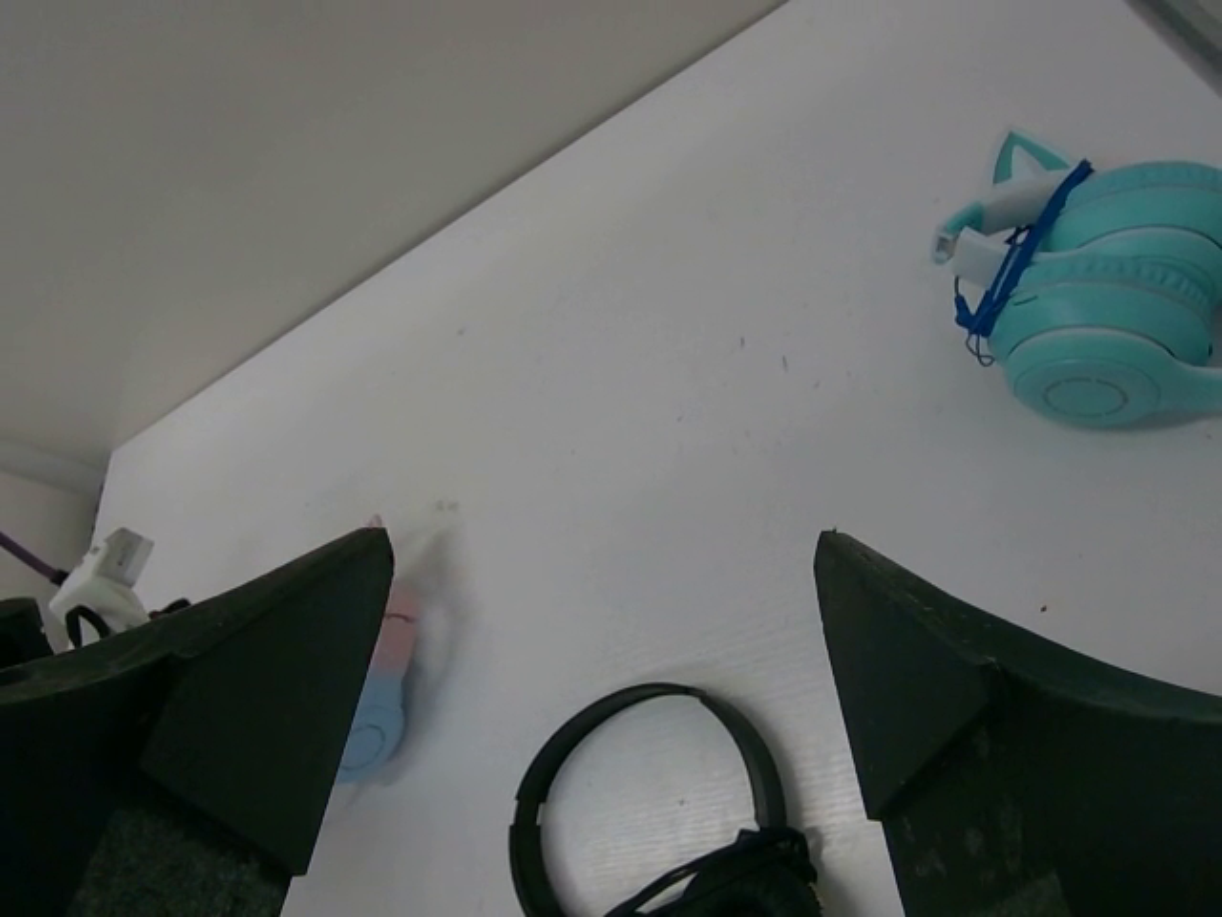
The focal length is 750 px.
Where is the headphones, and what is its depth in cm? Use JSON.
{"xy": [1100, 300], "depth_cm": 31.5}
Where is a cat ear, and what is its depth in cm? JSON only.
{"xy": [1020, 157], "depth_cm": 37.6}
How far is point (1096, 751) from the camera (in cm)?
6.0
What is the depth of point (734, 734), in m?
0.384
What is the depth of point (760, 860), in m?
0.344
